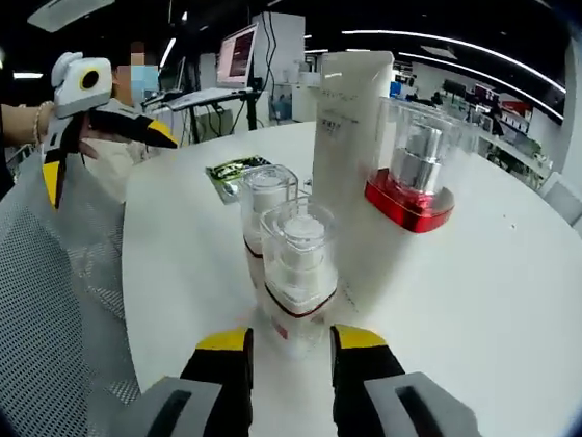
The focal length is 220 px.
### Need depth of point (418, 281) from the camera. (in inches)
Somewhere near 7.8 in.

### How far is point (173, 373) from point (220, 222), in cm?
Estimated: 19.5 cm.

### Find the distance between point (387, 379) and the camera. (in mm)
It's 56 mm away.

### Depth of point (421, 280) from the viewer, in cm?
I'd say 19.8 cm.

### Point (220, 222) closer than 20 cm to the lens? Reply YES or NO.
NO

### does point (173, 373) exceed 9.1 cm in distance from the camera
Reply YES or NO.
YES

